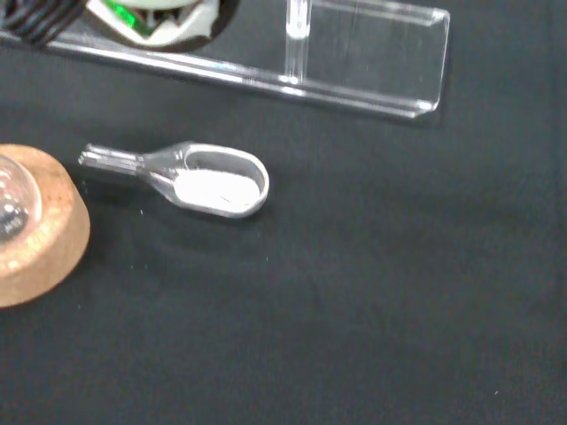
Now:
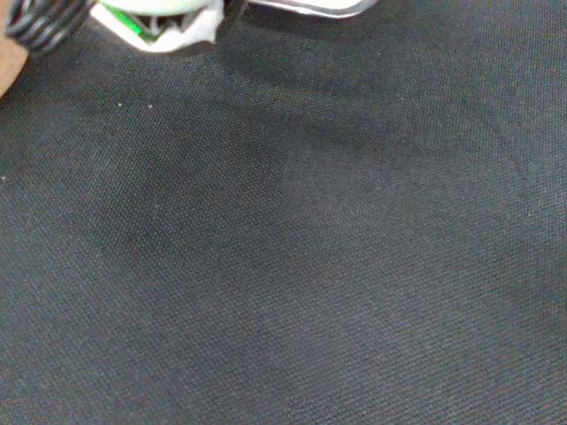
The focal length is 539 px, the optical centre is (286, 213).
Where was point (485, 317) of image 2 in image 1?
[287, 368]
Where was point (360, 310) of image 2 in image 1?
[233, 366]
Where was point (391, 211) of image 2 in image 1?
[253, 318]
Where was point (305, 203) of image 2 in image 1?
[213, 315]
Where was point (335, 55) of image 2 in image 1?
[235, 235]
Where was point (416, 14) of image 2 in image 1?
[279, 209]
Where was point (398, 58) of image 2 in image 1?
[266, 236]
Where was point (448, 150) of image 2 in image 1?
[284, 286]
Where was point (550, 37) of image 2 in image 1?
[346, 220]
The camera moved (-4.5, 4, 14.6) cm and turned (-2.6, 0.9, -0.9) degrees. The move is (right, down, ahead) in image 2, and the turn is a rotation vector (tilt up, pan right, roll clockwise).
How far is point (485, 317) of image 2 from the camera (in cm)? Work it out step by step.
In image 1: (287, 368)
Lens distortion: small
Corrected for the turn = (287, 368) rotated by (2.6, -0.9, 0.9) degrees = (276, 342)
Parallax in x = 276 - 485 = -209 px
Pixels from centre = 276 - 286 = -10 px
Depth = (focal length * move right - pixels from centre * move ahead) / parallax = (539 * (-4.5) - (-10) * 14.6) / (-209) = (-2425.5 - (-146)) / (-209) = -2279.5 / (-209) = 10.9 cm
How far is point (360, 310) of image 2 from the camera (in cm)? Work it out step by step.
In image 1: (233, 366)
Lens distortion: small
Corrected for the turn = (233, 366) rotated by (2.6, -0.9, 0.9) degrees = (223, 339)
Parallax in x = 223 - 360 = -137 px
Pixels from centre = 223 - 286 = -63 px
Depth = (focal length * move right - pixels from centre * move ahead) / parallax = (539 * (-4.5) - (-63) * 14.6) / (-137) = (-2425.5 - (-919.8)) / (-137) = -1505.7 / (-137) = 11.0 cm
